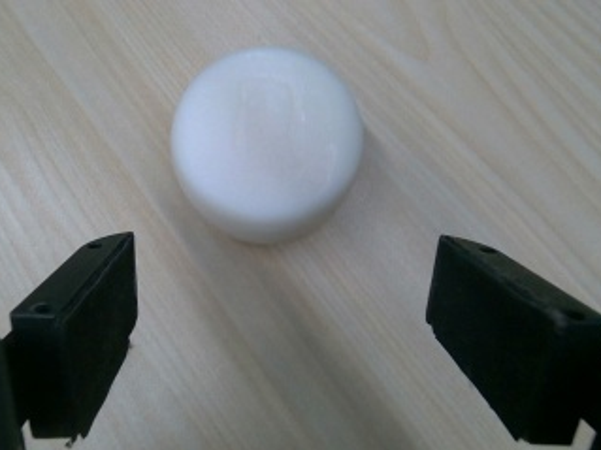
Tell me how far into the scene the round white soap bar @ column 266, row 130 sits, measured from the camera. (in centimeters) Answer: Around 13.0 centimeters
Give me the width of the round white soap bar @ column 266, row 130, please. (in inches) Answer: Around 2.5 inches
